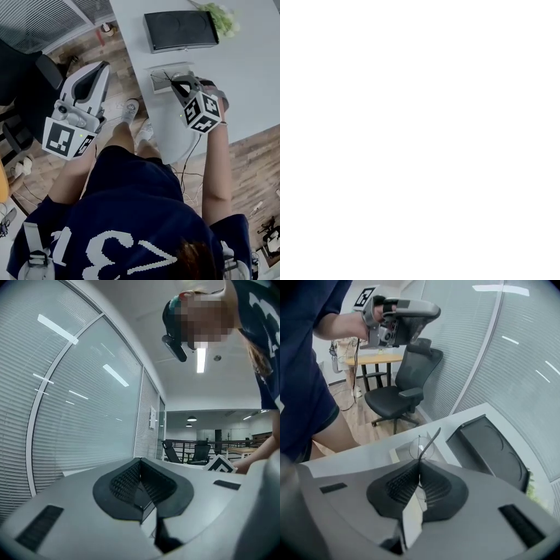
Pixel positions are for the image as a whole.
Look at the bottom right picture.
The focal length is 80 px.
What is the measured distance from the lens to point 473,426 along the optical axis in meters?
0.20

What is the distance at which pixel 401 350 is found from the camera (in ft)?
5.24

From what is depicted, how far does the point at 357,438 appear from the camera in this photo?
1.01 m

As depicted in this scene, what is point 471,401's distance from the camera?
660mm

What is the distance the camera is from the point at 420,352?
0.73 meters

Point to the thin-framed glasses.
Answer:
(422, 446)

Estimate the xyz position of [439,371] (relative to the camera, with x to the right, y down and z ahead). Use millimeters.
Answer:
(223, -555, 856)

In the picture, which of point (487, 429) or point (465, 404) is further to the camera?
point (465, 404)

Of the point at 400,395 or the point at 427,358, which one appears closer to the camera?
the point at 400,395

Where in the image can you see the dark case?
(490, 450)

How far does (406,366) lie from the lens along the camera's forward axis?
0.90 metres

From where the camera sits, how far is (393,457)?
0.16m

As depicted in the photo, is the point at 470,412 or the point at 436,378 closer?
the point at 470,412

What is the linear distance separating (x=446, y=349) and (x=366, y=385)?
1366 millimetres

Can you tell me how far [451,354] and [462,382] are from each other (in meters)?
0.30

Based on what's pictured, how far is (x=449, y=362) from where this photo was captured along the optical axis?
2.302 ft

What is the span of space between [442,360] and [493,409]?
69.6 cm

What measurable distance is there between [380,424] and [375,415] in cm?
22.6

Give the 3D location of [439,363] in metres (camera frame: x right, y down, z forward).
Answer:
(0.220, -0.638, 0.813)
